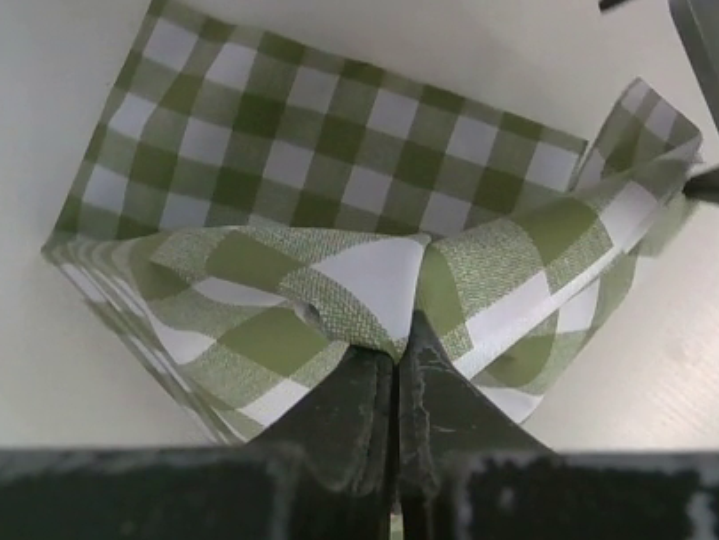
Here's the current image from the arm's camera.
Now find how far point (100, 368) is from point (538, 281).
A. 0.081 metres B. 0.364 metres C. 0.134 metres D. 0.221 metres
B. 0.364 metres

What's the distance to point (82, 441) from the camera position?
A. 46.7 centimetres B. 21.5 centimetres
A. 46.7 centimetres

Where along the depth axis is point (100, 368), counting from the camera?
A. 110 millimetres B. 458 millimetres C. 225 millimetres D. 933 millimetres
B. 458 millimetres

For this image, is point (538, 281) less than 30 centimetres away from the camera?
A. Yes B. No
A. Yes

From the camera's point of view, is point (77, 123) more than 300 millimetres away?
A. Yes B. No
A. Yes

